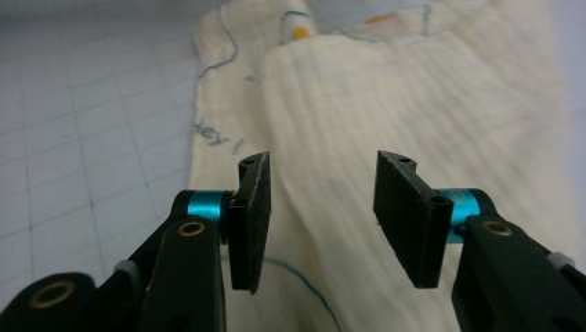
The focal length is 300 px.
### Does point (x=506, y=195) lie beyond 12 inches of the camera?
no

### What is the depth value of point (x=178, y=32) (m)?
0.198

